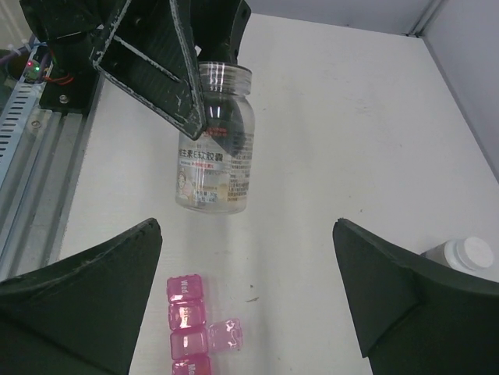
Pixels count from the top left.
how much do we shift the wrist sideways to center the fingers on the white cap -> 27 cm right
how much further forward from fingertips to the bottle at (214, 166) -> approximately 5 cm
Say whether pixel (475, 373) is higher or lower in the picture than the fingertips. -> lower
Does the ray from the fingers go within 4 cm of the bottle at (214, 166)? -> yes
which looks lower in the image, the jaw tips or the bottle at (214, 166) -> the jaw tips
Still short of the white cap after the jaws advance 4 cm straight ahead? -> yes
